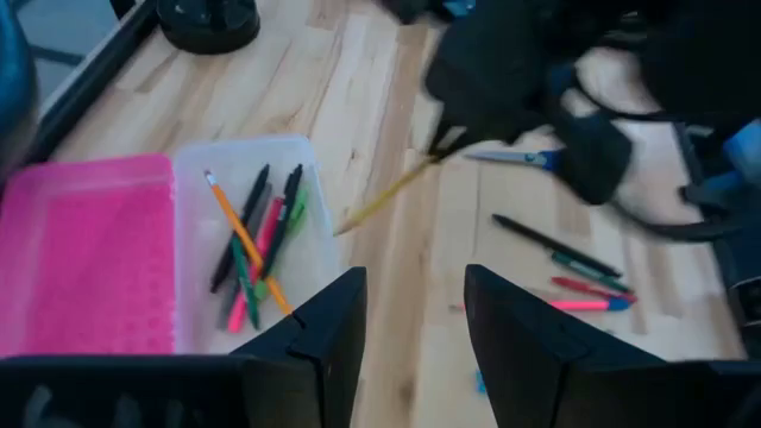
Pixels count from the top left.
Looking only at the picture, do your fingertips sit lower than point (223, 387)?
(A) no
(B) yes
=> A
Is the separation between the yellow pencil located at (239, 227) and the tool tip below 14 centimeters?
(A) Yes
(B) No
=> B
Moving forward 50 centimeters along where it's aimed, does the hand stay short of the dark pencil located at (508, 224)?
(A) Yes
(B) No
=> B
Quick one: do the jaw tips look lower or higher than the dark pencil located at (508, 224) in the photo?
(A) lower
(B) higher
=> A
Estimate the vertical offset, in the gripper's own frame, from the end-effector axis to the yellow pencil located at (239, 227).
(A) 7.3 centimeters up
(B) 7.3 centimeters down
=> B
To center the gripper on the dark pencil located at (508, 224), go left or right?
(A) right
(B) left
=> A
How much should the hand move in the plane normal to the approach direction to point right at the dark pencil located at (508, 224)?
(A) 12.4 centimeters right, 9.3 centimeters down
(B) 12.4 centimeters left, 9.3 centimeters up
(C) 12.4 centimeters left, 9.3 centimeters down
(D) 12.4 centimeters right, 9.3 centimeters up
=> A
